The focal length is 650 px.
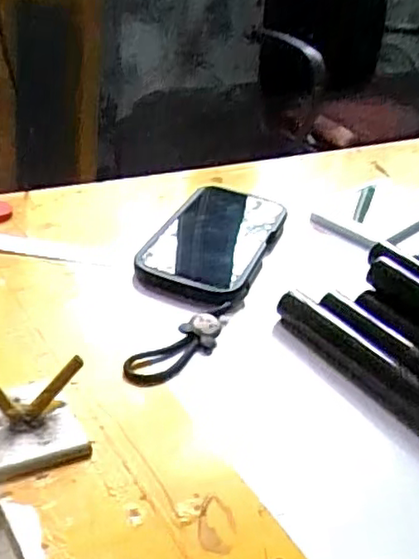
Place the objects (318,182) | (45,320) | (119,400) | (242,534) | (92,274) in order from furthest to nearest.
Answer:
1. (318,182)
2. (92,274)
3. (45,320)
4. (119,400)
5. (242,534)

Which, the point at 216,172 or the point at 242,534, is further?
the point at 216,172

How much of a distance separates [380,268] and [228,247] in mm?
113

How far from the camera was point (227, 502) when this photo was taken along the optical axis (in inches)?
12.22

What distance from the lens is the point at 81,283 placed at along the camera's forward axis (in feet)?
1.476

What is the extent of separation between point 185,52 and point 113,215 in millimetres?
1155

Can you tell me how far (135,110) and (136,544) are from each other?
1.507 meters

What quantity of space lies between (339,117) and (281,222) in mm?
1252

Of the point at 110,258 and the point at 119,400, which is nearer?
the point at 119,400

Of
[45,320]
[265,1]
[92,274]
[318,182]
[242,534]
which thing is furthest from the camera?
[265,1]

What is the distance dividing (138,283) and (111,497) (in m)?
0.187

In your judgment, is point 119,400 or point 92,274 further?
point 92,274

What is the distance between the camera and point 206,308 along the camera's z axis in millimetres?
434

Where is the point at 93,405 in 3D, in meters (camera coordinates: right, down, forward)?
(-0.064, 0.070, 0.352)

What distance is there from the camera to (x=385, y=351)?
41.1cm

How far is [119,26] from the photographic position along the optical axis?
145.5 cm

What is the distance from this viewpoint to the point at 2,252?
18.59 inches

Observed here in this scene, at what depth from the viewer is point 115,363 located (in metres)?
0.384

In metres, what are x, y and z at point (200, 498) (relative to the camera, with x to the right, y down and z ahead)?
(-0.004, 0.106, 0.310)

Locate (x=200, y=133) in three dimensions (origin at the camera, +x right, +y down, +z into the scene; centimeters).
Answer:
(-2.4, -37.6, 171.8)

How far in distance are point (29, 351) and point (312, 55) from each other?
111.9 centimetres

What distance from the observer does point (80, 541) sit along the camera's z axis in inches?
11.03

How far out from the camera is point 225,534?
0.966ft
